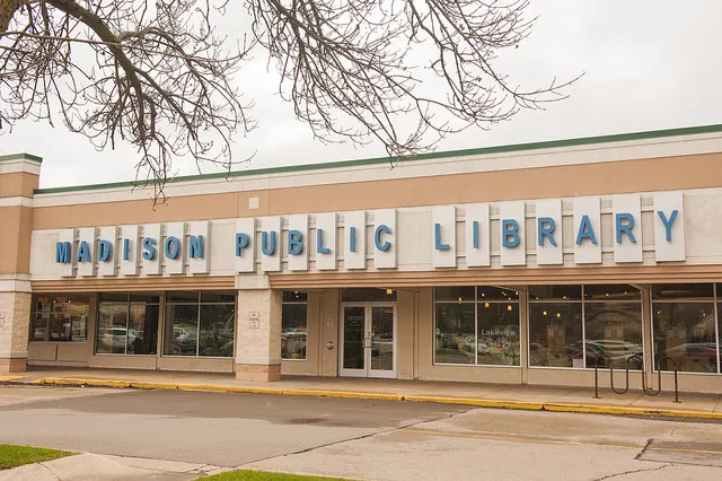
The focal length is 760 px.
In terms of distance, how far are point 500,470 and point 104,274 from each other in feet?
60.7

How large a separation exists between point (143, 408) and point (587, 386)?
1187 centimetres

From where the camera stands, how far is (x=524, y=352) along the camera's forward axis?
71.9 ft

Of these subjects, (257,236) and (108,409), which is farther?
(257,236)

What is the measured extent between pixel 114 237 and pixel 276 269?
6320 mm

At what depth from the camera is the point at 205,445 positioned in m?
11.4

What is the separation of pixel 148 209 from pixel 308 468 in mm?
17075

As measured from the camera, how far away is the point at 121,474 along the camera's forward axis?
29.5ft

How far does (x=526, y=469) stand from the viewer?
32.1ft

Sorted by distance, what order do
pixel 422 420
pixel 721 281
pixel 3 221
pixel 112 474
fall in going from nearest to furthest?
pixel 112 474
pixel 422 420
pixel 721 281
pixel 3 221

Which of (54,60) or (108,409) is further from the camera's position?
(108,409)

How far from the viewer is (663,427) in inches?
554

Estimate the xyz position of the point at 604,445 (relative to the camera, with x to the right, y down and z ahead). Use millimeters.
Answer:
(3778, 3182, 11836)

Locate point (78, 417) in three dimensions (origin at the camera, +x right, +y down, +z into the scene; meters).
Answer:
(-5.57, 3.48, 15.00)

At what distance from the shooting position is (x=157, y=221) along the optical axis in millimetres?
24734

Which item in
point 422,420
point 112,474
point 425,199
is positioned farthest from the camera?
point 425,199

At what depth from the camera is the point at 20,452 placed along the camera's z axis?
9695 mm

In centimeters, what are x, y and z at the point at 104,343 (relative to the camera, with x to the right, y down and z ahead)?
(-986, 397, 2927)

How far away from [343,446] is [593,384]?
38.3ft

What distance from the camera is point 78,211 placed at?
1034 inches

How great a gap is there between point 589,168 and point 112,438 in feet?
42.4

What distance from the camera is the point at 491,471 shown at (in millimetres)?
9641
